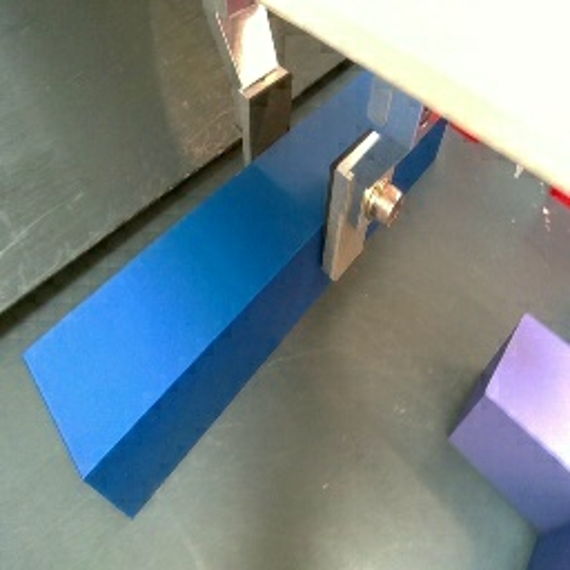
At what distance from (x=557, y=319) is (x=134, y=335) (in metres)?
0.17

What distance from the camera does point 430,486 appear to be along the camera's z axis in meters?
0.12

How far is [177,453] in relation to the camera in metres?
0.12

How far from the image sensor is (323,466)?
0.12 meters

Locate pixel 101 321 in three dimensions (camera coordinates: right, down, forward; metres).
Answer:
(-0.061, 0.009, 0.120)

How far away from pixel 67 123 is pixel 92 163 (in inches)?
0.59

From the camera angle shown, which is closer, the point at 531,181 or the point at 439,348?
the point at 439,348

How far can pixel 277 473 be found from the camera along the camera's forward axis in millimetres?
119

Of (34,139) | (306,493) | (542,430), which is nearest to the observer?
(542,430)

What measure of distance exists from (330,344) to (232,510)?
0.197 feet

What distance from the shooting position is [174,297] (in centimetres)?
12.6

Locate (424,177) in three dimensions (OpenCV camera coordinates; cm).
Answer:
(8.1, -4.6, 19.3)

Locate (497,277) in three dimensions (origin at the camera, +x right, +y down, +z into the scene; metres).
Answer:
(0.102, -0.004, 0.160)

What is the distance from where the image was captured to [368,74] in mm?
205

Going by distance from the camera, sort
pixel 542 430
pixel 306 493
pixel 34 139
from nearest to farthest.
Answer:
pixel 542 430 → pixel 306 493 → pixel 34 139

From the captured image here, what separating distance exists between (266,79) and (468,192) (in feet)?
0.38

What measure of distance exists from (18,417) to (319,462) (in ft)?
0.36

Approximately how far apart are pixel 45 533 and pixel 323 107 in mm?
180

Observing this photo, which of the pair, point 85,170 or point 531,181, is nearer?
point 85,170

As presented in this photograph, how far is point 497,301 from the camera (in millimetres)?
153

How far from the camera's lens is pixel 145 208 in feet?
0.56

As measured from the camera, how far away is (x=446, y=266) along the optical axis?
16.3 cm

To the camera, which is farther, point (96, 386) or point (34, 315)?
point (34, 315)
